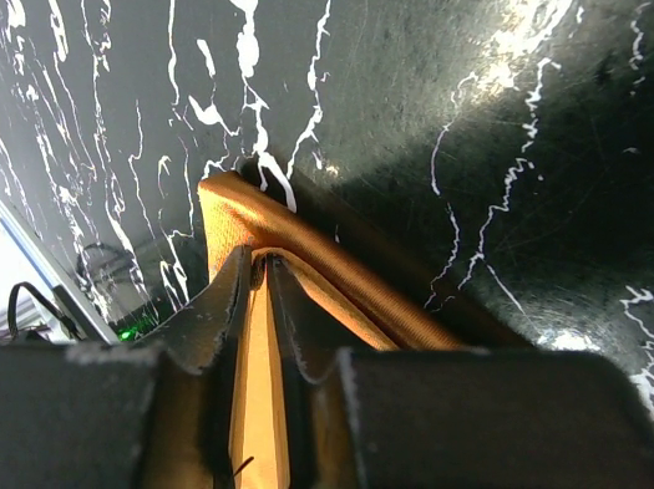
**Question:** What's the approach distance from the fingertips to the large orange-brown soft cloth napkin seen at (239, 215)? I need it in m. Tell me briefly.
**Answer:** The large orange-brown soft cloth napkin: 0.009 m.

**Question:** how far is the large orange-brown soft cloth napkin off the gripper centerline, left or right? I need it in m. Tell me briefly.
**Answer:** Estimate: 0.005 m left.

